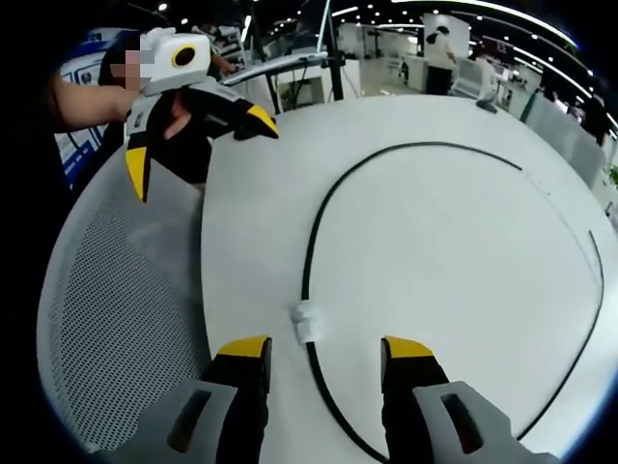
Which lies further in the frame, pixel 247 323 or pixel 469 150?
pixel 469 150

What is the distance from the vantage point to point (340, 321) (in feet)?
0.510

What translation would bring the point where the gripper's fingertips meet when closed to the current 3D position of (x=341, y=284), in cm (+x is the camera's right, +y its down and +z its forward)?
(1.6, -2.3, 4.9)

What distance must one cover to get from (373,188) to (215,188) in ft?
0.783

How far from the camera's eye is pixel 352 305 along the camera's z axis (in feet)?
0.531

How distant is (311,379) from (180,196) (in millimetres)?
302

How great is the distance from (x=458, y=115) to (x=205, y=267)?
2.191ft

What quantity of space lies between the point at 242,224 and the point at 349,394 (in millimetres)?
209

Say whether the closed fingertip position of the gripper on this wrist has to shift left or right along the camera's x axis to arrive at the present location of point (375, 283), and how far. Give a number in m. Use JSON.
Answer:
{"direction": "right", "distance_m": 0.045}

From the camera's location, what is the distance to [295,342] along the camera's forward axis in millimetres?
149

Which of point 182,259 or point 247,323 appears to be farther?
point 182,259

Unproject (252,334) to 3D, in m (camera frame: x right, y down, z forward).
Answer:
(-0.056, 0.081, 0.156)

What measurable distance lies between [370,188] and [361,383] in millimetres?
210

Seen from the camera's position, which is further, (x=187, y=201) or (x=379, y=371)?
(x=187, y=201)

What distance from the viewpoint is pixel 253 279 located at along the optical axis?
0.618ft

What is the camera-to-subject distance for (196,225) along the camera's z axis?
266mm

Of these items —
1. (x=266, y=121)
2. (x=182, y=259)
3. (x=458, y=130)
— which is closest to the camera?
(x=266, y=121)

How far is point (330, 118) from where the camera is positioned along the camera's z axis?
39.1cm

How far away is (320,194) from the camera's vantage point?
0.245m

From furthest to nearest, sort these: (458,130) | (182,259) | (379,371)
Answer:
(458,130), (182,259), (379,371)

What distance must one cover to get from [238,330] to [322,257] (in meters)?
0.103

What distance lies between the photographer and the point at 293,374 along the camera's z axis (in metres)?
0.134

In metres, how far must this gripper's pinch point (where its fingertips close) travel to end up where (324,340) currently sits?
0.028

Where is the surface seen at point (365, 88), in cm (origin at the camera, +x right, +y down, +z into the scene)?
(83.6, -268.1, 282.5)

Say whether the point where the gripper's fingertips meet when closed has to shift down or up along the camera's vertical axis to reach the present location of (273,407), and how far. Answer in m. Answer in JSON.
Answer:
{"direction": "down", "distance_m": 0.069}

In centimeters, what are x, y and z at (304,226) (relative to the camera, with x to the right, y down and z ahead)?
(-1.4, -1.4, 21.8)

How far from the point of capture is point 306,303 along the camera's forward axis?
167 millimetres
